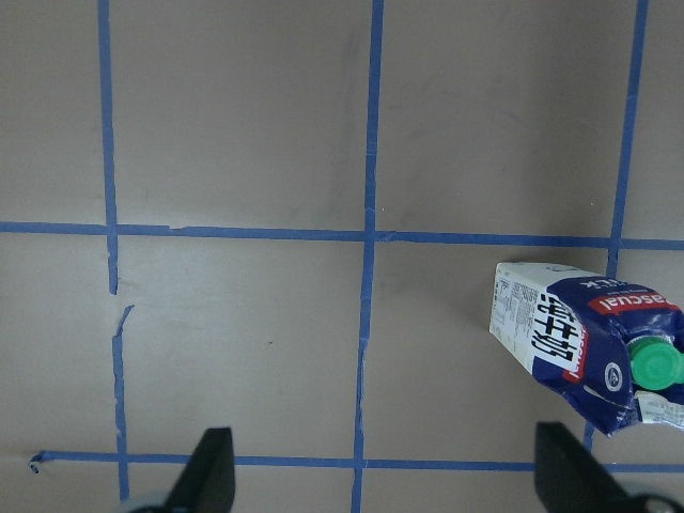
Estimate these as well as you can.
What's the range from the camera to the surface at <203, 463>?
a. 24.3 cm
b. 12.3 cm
b
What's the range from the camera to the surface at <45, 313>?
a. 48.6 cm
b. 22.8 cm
a
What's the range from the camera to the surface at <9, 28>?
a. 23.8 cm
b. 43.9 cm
b
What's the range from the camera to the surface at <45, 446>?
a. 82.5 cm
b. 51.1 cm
b
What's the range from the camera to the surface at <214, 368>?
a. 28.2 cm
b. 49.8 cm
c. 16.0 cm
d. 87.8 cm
b
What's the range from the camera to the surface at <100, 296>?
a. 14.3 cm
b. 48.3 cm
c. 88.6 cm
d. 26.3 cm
b
